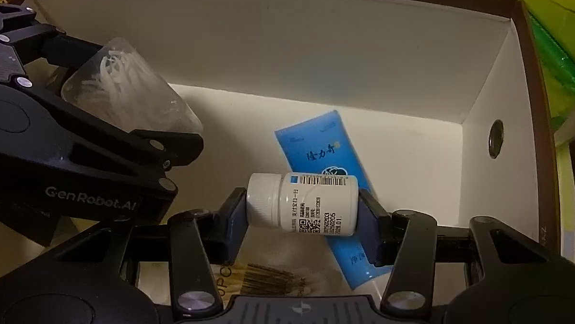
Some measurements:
The true width of the white pill bottle seen at [305, 204] is 2.2cm.
The span of the white pill bottle seen at [305, 204] along its longest direction is 4.0cm.
Comparing the blue tube seen at [326, 158] and the white pill bottle seen at [305, 204], the more distant object is the blue tube.
